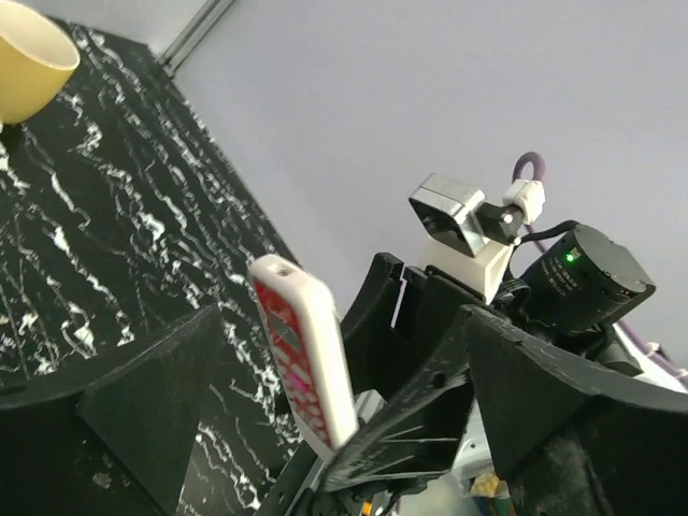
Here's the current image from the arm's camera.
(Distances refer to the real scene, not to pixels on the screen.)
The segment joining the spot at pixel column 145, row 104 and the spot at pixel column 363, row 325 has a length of 602 mm.
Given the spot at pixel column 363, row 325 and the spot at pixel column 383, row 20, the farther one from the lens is the spot at pixel column 383, row 20.
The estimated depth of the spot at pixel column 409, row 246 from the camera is 788 mm.
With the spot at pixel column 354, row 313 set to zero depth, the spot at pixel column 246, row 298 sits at 340 mm.
